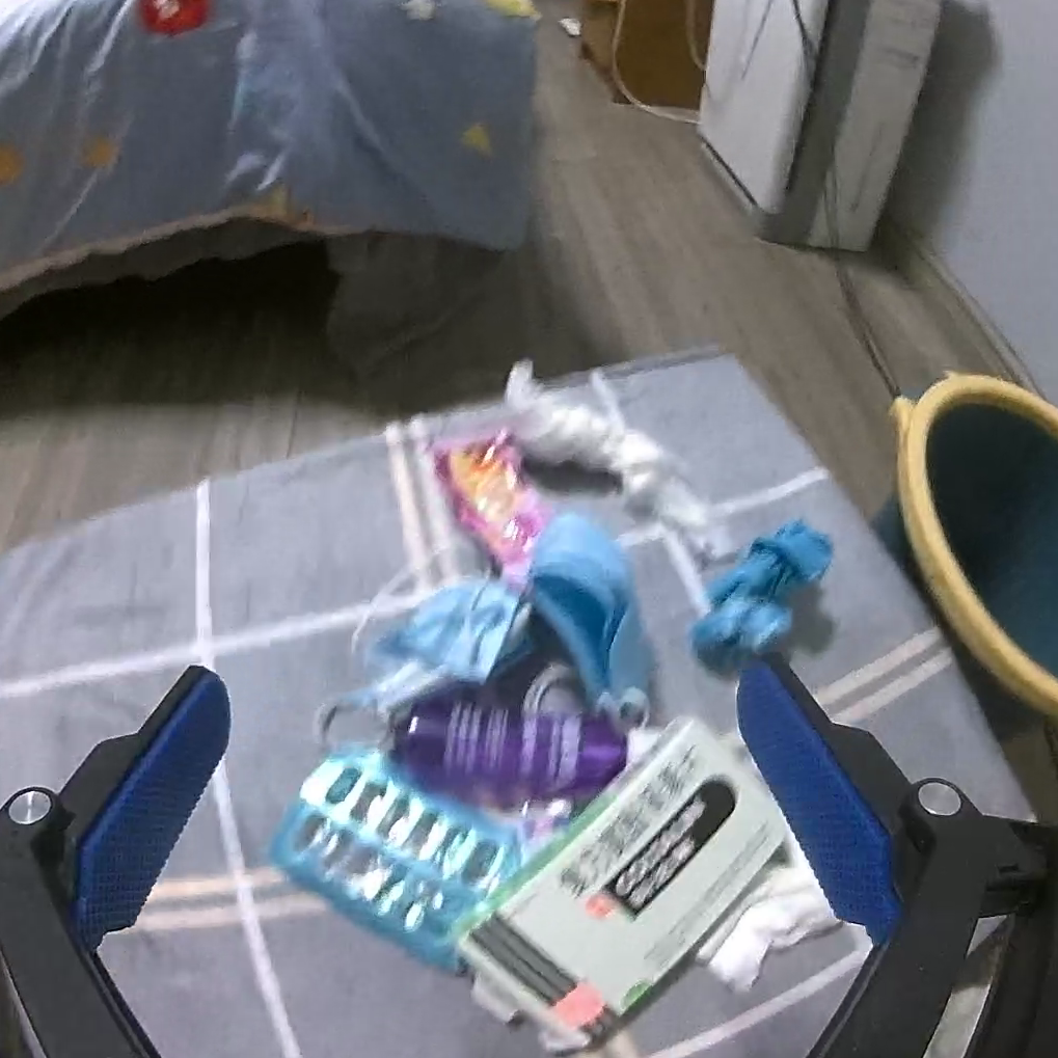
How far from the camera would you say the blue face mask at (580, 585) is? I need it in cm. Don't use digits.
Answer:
twenty-four centimetres
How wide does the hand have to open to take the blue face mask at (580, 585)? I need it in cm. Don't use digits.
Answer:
three centimetres
